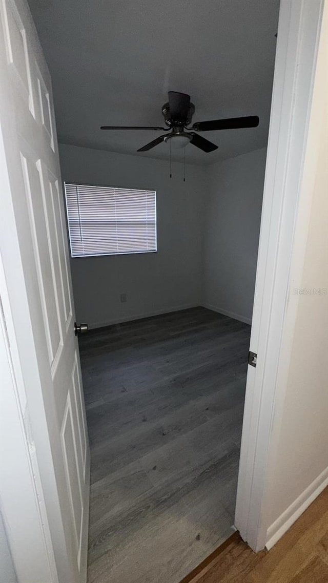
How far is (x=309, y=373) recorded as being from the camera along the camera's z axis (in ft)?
3.31

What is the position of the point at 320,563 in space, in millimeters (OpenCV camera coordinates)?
(686, 1197, 1034)

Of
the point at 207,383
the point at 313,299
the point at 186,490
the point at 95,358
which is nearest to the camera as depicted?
the point at 313,299

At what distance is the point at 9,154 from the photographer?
0.43 metres

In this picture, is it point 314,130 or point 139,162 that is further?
point 139,162

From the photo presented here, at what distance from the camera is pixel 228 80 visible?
5.47 feet

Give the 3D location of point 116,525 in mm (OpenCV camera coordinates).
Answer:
(-238, 1173, 1181)

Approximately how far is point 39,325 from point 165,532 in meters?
1.29

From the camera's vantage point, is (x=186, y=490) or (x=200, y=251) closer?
(x=186, y=490)

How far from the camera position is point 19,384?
46cm

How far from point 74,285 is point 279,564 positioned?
10.2ft

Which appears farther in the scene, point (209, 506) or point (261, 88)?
point (261, 88)

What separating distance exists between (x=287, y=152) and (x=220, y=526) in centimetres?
165

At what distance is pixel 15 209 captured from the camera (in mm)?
435

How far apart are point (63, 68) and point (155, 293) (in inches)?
115

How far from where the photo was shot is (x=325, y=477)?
1359 millimetres

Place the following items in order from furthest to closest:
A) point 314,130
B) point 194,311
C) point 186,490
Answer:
point 194,311 → point 186,490 → point 314,130

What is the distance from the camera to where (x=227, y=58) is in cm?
146

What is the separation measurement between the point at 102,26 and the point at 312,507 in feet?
9.09

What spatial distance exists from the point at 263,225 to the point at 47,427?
0.85 m

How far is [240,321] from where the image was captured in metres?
3.77

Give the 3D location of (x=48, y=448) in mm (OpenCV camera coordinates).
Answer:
(-274, 371, 558)

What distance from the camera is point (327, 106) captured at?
68cm
